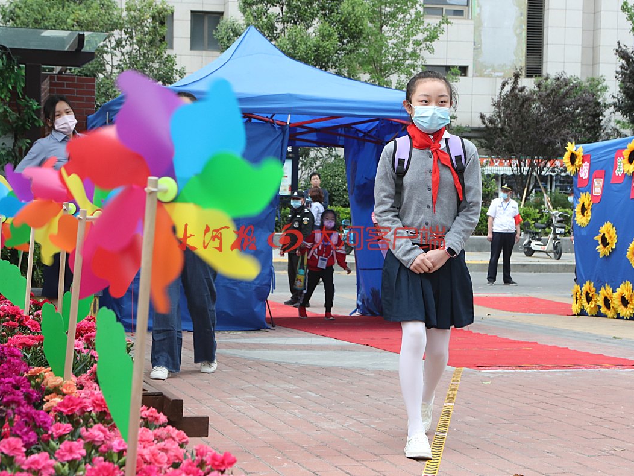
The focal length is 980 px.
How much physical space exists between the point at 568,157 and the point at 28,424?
10.1 m

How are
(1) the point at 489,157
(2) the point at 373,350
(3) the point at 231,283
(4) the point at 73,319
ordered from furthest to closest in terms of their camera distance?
(1) the point at 489,157 > (3) the point at 231,283 > (2) the point at 373,350 > (4) the point at 73,319

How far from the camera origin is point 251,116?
9.92 metres

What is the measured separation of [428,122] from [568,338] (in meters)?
5.61

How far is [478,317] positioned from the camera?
1208cm

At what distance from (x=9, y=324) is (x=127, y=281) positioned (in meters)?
2.59

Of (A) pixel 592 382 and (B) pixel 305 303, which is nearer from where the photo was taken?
(A) pixel 592 382

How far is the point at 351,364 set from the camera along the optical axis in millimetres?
7580

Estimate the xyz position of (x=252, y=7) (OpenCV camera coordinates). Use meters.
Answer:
(-1.82, -6.51, 27.60)

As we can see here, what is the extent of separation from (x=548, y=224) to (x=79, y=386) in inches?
985

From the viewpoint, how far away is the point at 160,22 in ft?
96.8

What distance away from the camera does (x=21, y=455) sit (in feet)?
8.92

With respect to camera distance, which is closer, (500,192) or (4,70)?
(4,70)

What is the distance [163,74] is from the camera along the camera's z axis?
28.7 m

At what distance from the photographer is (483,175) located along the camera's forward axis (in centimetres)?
3510

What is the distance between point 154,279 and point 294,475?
1646 millimetres

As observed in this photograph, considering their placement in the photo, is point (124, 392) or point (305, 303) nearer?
point (124, 392)

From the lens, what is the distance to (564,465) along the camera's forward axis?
172 inches

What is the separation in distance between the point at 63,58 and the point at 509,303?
7.10 m

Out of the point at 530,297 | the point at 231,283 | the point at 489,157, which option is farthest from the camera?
the point at 489,157

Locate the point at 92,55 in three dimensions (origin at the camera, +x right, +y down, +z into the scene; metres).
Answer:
(-2.58, -2.10, 11.22)

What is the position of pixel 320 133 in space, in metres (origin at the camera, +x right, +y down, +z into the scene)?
(0.05, -1.25, 11.64)

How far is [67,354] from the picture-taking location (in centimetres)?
387
